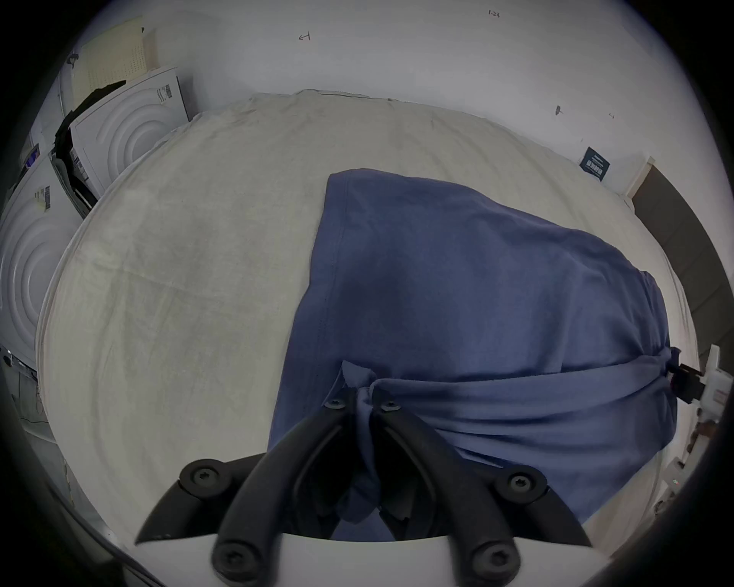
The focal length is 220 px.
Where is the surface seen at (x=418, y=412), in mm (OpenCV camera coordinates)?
(28, 64, 106)

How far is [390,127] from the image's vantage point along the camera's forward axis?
11.99 inches

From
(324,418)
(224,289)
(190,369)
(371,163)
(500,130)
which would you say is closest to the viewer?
(324,418)

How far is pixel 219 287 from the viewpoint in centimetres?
13.5

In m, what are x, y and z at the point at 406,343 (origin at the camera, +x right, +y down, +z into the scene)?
(0.023, 0.028, 0.122)

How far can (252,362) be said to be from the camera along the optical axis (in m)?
0.113

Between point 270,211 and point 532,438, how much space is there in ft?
0.876

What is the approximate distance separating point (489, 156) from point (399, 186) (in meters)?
0.250

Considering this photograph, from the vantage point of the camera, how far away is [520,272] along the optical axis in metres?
0.151

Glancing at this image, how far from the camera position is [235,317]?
0.413 feet

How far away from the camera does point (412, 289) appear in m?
0.138

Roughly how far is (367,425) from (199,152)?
47.5cm

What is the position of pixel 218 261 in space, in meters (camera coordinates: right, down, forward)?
(-0.118, -0.027, 0.146)

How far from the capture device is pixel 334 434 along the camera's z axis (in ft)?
0.225

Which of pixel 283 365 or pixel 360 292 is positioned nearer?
pixel 283 365

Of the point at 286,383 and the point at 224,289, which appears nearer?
the point at 286,383

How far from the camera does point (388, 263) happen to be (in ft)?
0.482

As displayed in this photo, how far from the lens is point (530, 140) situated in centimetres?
50.8

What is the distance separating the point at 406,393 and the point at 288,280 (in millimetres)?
102

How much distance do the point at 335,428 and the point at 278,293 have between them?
9.4cm

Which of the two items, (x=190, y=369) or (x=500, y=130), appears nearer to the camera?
(x=190, y=369)

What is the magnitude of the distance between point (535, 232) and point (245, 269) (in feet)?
0.863

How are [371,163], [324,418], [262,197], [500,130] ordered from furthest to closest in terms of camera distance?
[500,130]
[371,163]
[262,197]
[324,418]
